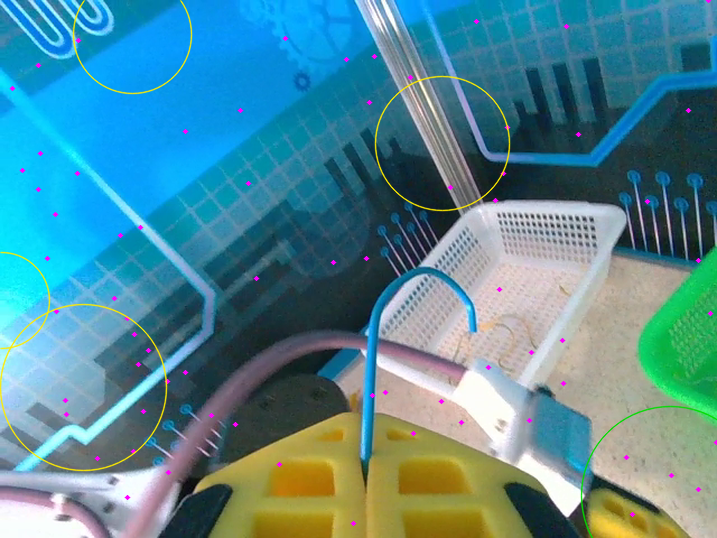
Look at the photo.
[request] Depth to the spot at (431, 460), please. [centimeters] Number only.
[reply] 7
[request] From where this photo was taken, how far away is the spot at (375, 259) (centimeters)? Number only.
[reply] 84
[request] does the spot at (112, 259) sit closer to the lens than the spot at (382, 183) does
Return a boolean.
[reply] True
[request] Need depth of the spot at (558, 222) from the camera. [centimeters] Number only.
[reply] 67
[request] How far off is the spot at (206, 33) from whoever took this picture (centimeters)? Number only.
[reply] 60
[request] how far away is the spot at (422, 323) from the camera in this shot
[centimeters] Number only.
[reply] 72
